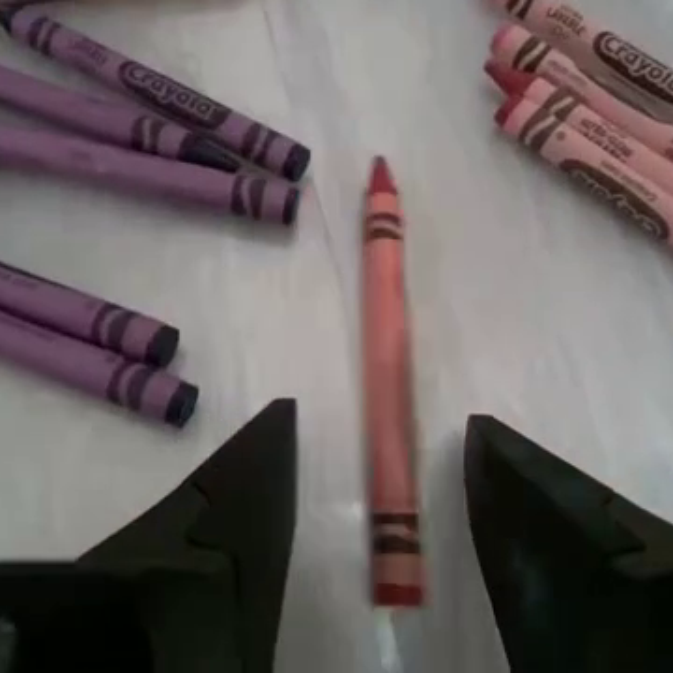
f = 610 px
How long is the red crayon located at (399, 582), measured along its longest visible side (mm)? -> around 92 mm
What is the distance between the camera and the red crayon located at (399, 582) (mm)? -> around 101 mm
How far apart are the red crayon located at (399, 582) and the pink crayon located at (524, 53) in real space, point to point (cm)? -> around 12.1 cm
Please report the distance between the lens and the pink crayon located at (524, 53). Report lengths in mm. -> around 142 mm
